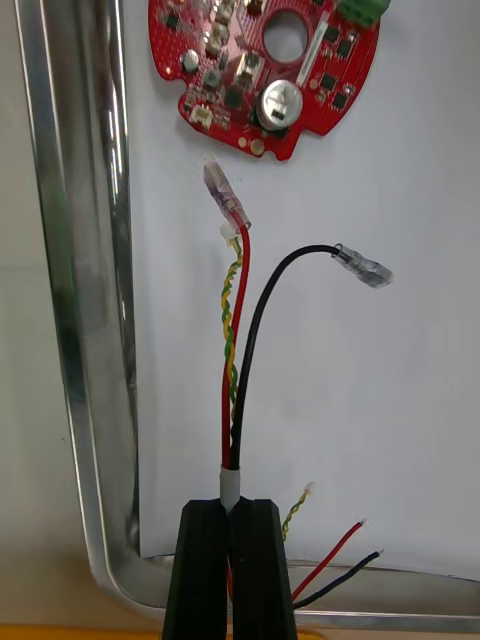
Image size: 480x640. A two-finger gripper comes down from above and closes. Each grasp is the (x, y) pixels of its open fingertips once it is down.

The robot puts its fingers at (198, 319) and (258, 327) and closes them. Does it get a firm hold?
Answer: No

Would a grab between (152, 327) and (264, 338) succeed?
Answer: No

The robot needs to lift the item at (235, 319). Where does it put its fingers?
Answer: [[205, 276], [266, 287]]

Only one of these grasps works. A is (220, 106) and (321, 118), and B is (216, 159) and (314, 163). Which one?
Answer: A

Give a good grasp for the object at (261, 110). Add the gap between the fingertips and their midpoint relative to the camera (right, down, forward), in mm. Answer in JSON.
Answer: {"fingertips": [[248, 63], [296, 152]], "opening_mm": 39, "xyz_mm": [17, -86, 161]}

